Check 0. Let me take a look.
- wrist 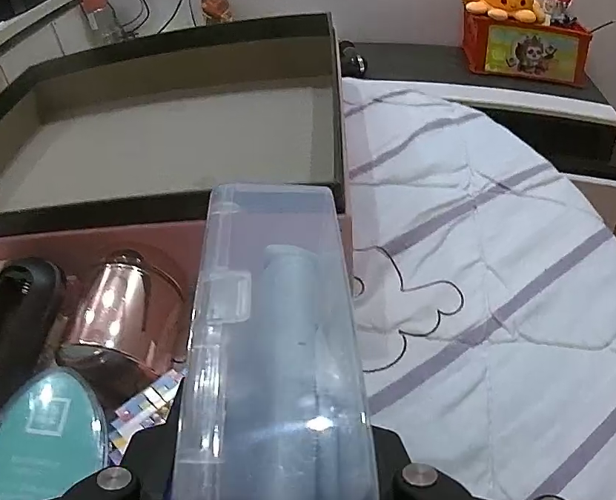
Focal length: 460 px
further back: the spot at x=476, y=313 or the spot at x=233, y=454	the spot at x=476, y=313
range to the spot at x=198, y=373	88 millimetres
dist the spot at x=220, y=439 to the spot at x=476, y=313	140 millimetres
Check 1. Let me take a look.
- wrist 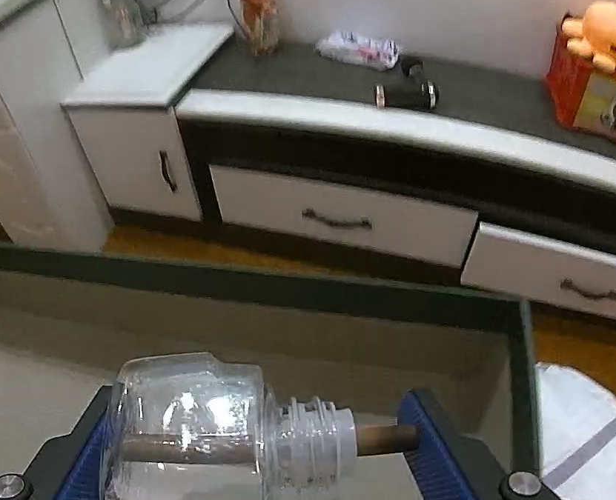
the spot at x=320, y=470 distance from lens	92 millimetres
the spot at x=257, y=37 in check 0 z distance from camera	338 millimetres
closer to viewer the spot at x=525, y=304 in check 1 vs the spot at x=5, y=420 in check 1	the spot at x=525, y=304 in check 1
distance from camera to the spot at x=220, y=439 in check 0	78 millimetres
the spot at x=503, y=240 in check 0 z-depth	214 millimetres
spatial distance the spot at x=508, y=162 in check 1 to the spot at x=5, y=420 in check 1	829 millimetres
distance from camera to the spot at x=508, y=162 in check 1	775 millimetres
